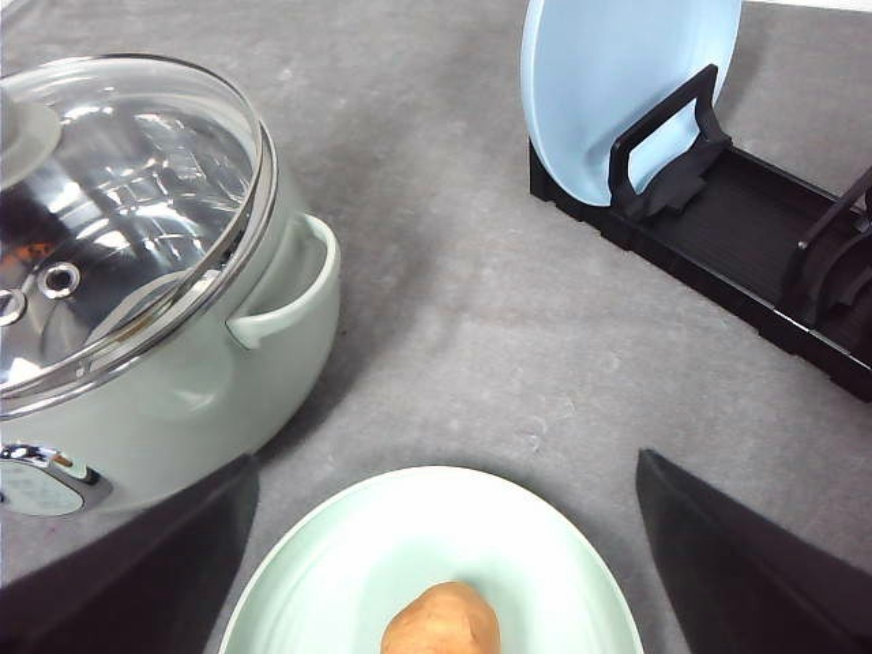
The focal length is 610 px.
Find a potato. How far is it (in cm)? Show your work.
Pixel: (450, 620)
Edges: (394, 617), (496, 617)
Size in the image = 496 - 394 = 102 px
Real size ≈ 4.6 cm
Depth = focal length · real size / size in the image = 610 · 4.6 / 102 = 27.5 cm
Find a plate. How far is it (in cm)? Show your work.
Pixel: (410, 530)
Edges: (265, 560), (601, 560)
Size in the image = 601 - 265 = 336 px
Real size ≈ 16.9 cm
Depth = focal length · real size / size in the image = 610 · 16.9 / 336 = 30.7 cm
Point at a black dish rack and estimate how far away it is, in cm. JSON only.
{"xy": [777, 248], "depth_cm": 41.0}
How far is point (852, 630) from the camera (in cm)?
6.8
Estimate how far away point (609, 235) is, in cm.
43.9
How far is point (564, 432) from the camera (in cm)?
36.6
